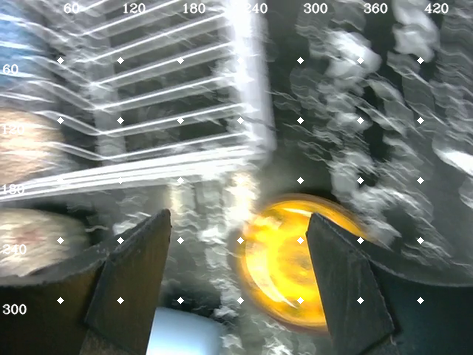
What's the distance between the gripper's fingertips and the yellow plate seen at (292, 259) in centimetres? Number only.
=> 18.9
